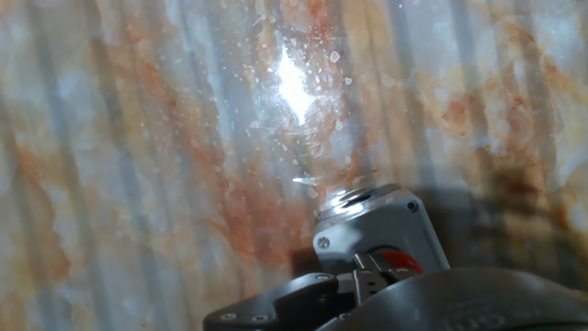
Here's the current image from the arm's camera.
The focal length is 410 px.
Input: Are the camera and the spot at pixel <469, 182> separated by more than 30 inches?
Output: No.
Input: Please determine whether the spot at pixel <192, 55> is closer to the camera than the spot at pixel <437, 260>.
Output: No.
Input: How far away does the spot at pixel <322, 123> sit from the point where this was shot? Answer in inches. Tell me briefly.
Output: 13 inches, roughly.
Input: what is distance of the spot at pixel <224, 230> to the camera
Answer in inches. Answer in a sentence.
Output: I'd estimate 13 inches.
Input: depth from camera for the spot at pixel <150, 252>
Answer in inches. Answer in a sentence.
Output: It's about 13 inches away.
Input: What is the direct line distance between the spot at pixel <224, 230> and the spot at pixel <192, 55>? Answer in inches. Answer in a sentence.
Output: It comes to 5 inches.
Input: Distance of the spot at pixel <469, 182> relative to the spot at pixel <366, 22>? Answer in inches. Answer in a sentence.
Output: My estimate is 6 inches.
Input: What is the distance between the camera and the spot at pixel <366, 22>? Answer in inches. Answer in a sentence.
Output: Its depth is about 12 inches.
